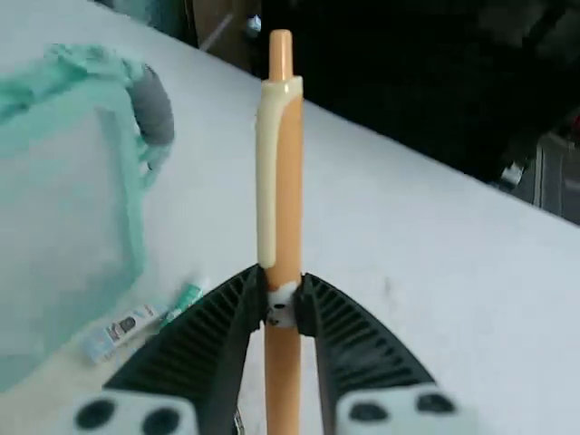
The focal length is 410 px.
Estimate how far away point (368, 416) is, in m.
0.076
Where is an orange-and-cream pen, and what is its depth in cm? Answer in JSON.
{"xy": [278, 126], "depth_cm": 12.3}
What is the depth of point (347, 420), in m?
0.076
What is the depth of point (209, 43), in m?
1.090
